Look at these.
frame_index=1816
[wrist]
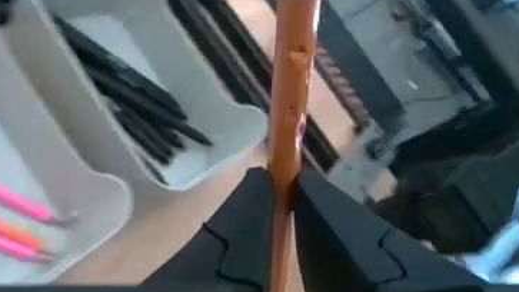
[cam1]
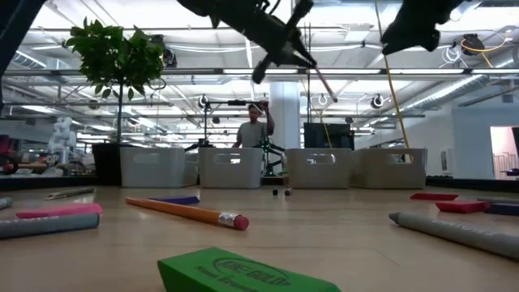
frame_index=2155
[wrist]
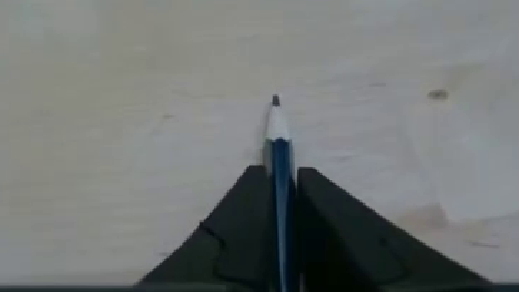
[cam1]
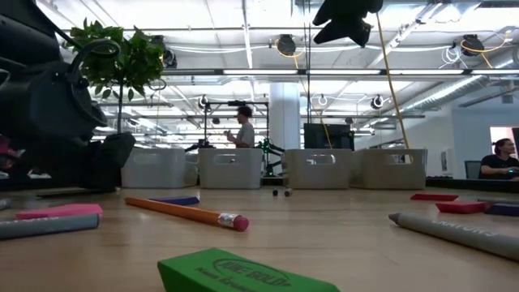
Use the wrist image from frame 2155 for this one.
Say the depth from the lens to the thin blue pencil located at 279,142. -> 0.098 meters
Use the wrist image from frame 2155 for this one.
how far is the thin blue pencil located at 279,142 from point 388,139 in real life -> 0.025 meters
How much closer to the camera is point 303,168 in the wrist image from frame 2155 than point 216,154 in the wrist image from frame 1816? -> 0.305 meters
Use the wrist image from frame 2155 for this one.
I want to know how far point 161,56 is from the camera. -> 0.105 meters
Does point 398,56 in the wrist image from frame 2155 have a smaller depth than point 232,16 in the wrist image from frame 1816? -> yes
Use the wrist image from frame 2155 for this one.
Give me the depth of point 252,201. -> 0.087 meters
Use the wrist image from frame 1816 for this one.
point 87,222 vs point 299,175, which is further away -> point 87,222
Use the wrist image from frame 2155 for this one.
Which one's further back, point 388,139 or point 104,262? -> point 388,139
